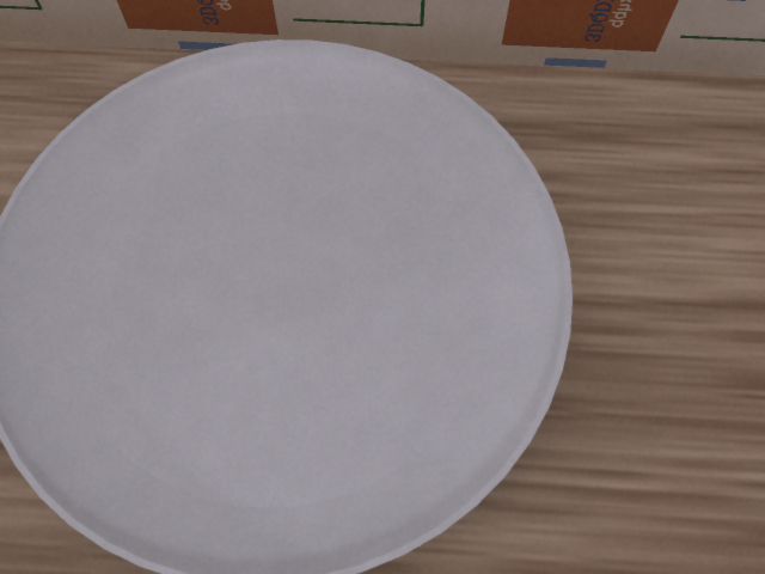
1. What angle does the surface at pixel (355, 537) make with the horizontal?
20°
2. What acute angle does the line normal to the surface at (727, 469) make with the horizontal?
90°
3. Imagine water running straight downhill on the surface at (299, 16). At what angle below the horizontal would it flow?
90°
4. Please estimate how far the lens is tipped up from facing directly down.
24°
